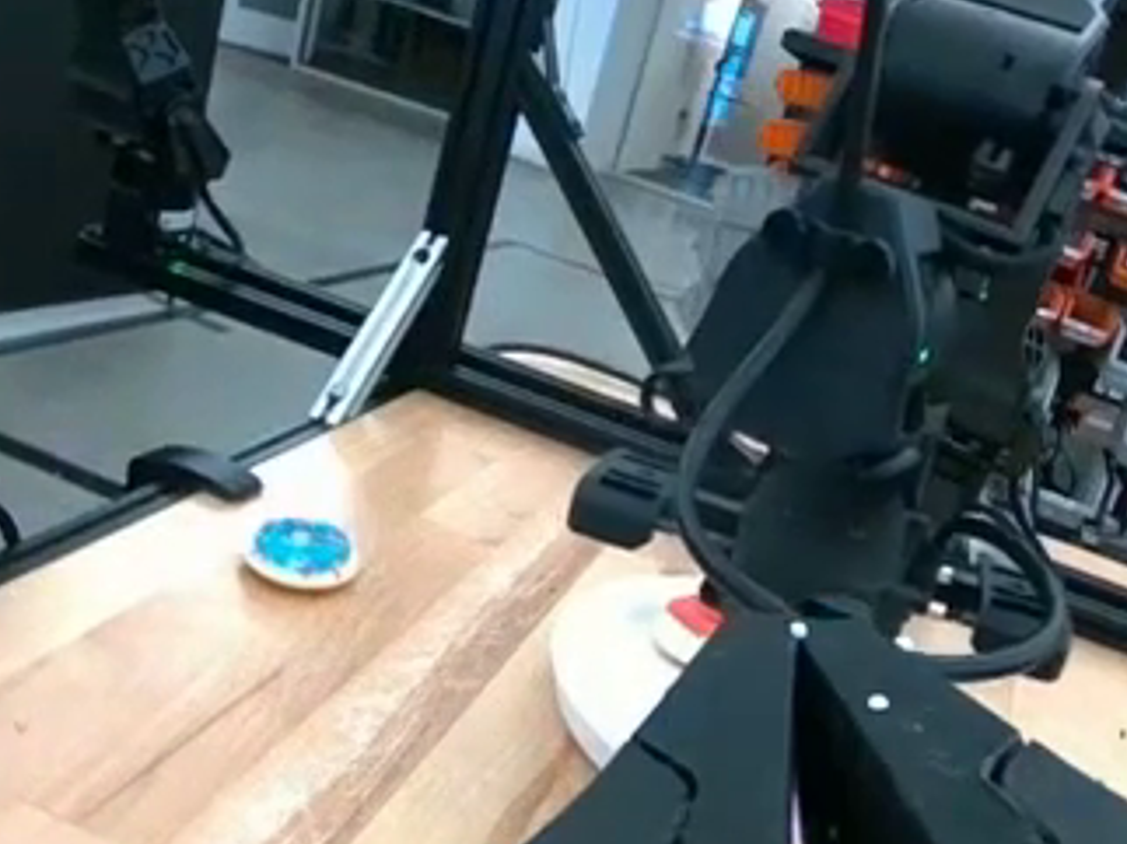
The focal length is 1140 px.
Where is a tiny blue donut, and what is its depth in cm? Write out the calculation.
Location: (302, 548)
Opposite edges: (257, 548), (351, 548)
Size in pixels = 351 − 257 = 94 px
Actual size ≈ 4.0 cm
Depth = focal length × actual size ÷ size in pixels = 1140 × 4.0 ÷ 94 = 48.5 cm
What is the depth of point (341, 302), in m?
0.830
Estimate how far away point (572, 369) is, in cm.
86.7
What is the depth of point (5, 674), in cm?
39.0
